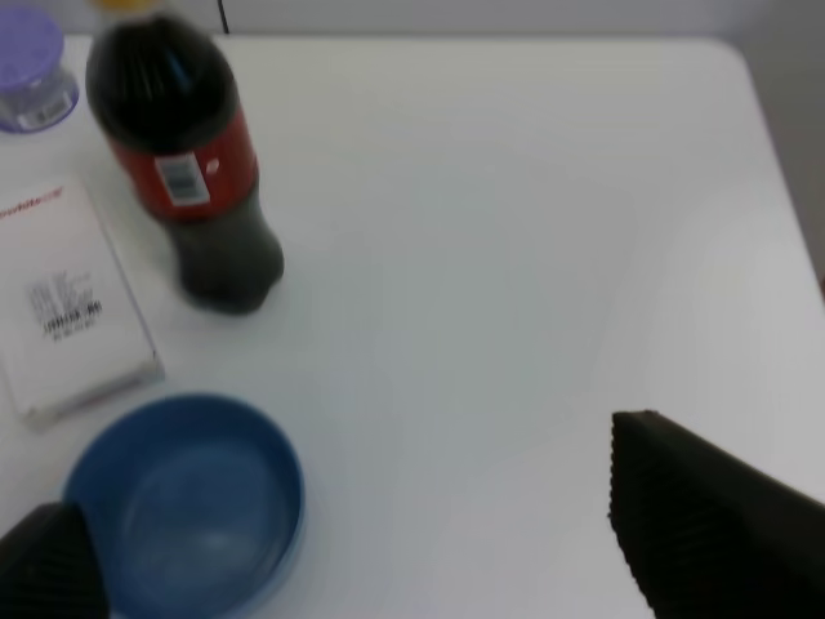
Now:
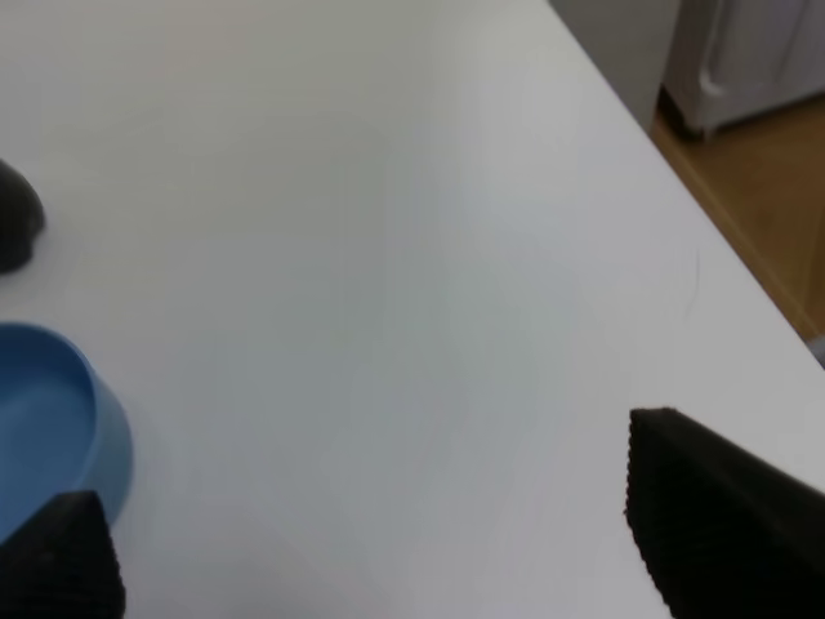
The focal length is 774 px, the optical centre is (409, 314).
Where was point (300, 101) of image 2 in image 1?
[537, 257]
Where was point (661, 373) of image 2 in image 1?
out of view
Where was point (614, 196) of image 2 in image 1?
[809, 490]
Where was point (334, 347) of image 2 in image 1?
[493, 536]
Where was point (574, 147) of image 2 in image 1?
[786, 418]
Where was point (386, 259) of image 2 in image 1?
[567, 463]
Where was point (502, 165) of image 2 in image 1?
[709, 408]
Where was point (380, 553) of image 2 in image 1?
out of view
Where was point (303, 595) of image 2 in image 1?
out of view
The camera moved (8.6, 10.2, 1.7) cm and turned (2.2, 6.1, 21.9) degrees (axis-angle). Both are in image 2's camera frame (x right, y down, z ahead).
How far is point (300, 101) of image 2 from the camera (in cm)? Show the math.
Match in image 1: (537, 257)
Lens distortion: small
Without the rotation = (537, 257) rotated by (-2.2, -6.1, -21.9) degrees = (431, 259)
Disparity in y = 259 - 101 = 158 px
Pixels from centre = 259 - 314 = -55 px
Depth = (focal length · move down - pixels from centre · move ahead) / disparity = (774 · 10.2 - (-55) · 1.7) / 158 = (7894.8 - (-93.5)) / 158 = 7988.3 / 158 = 50.6 cm
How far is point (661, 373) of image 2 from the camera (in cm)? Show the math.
Match in image 1: out of view, so can't triangulate
Depth by eye ≈ 38.2 cm
